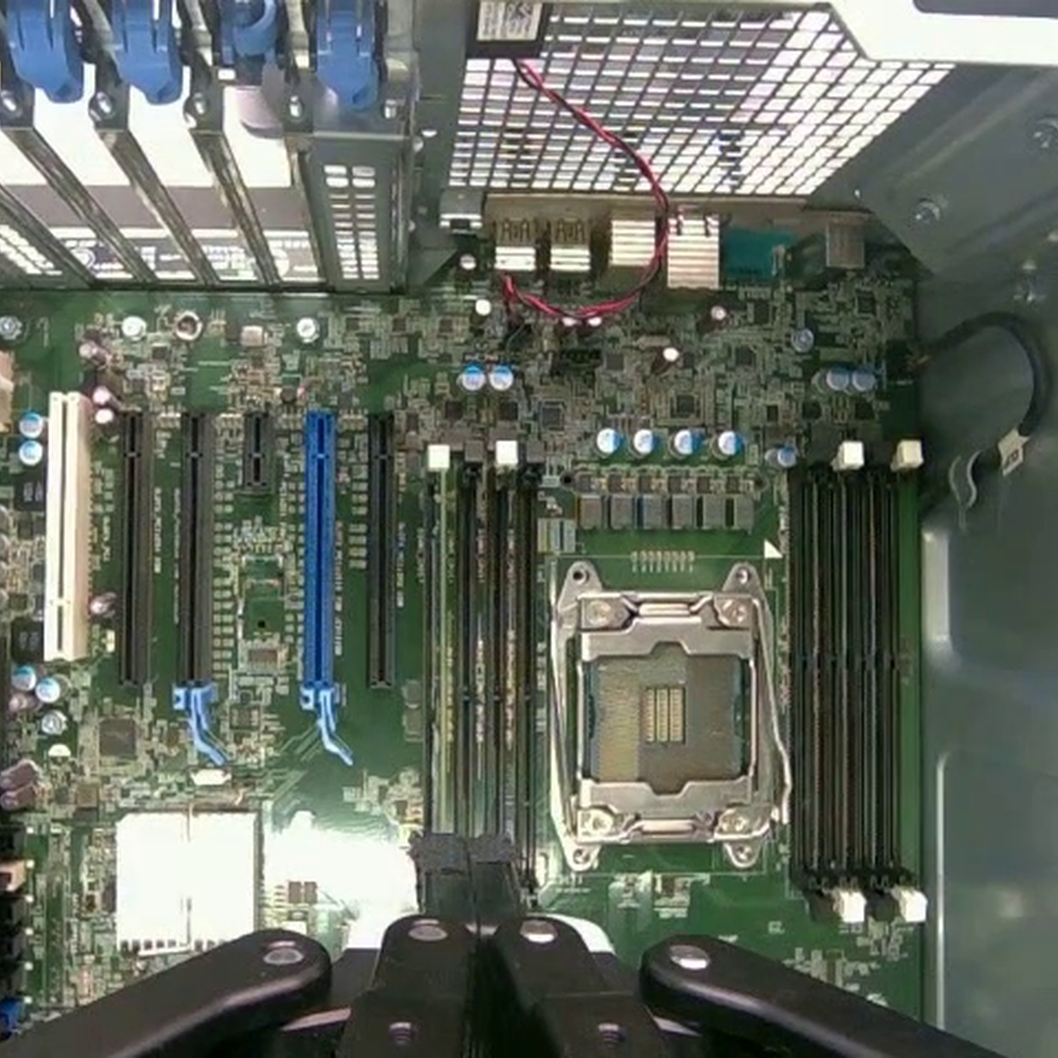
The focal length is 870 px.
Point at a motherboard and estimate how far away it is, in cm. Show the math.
Location: (351, 574)
Endpoints: (14, 654), (916, 644)
Size in the image = √((916 − 14)² + (654 − 644)²) = 902 px
Physical size ≈ 30.5 cm
Depth = focal length × physical size / size in the image = 870 × 30.5 / 902 = 29.4 cm
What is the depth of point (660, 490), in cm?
29.6
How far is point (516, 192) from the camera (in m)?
0.26
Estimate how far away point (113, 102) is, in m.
0.18
